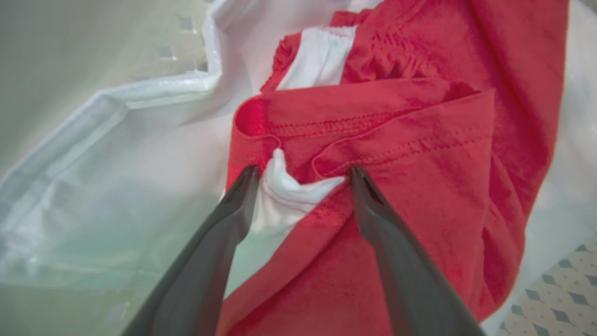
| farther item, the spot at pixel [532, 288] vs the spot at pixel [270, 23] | the spot at pixel [532, 288] |
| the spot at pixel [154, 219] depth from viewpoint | 10.1 cm |
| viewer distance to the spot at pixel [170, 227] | 10.4 cm |
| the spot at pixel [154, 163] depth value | 10.0 cm |
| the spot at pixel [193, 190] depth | 11.0 cm |
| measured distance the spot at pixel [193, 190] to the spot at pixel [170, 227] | 1.9 cm |
